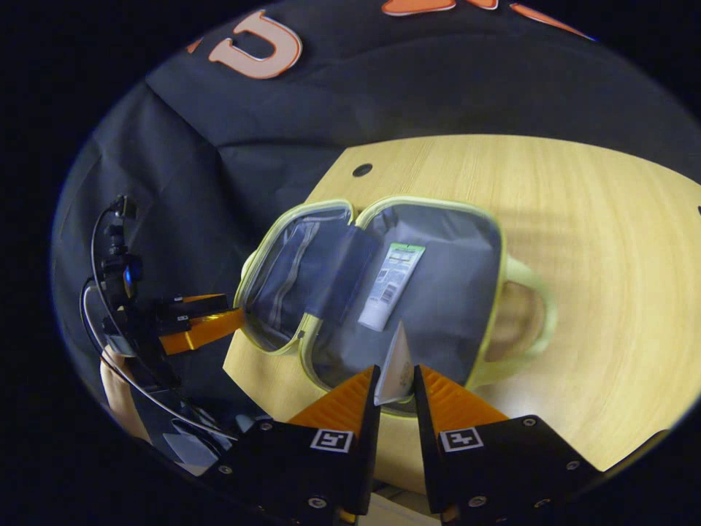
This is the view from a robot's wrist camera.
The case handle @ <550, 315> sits 206 millimetres from the camera.
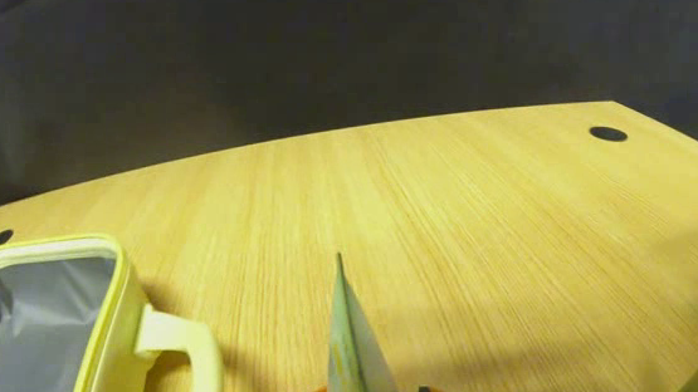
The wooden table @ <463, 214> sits 327 millimetres from the camera.
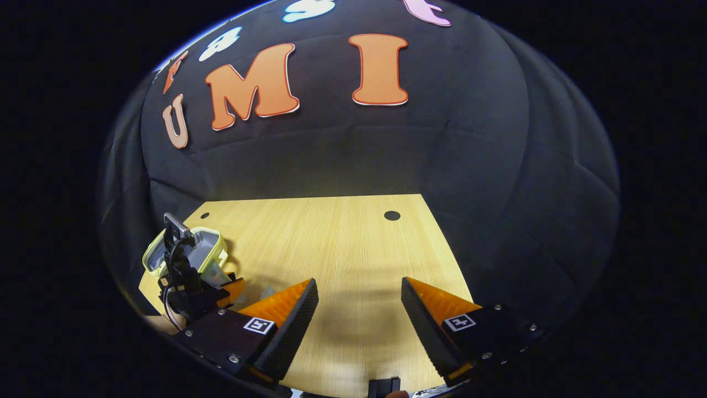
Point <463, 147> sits 502 millimetres from the camera.
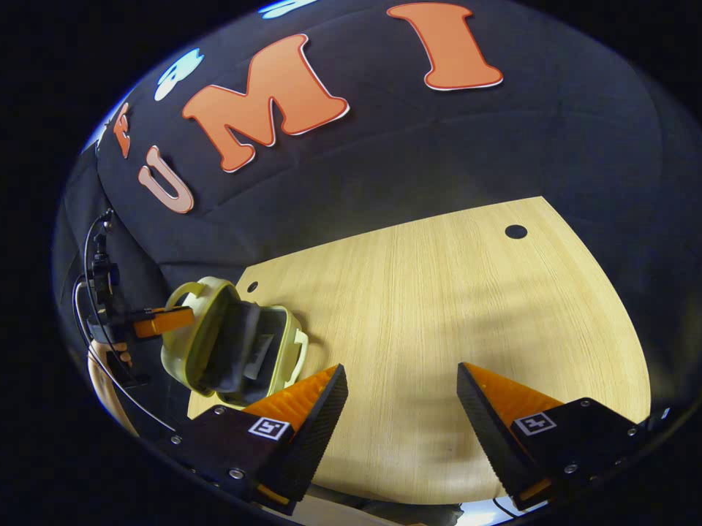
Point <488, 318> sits 339 millimetres from the camera.
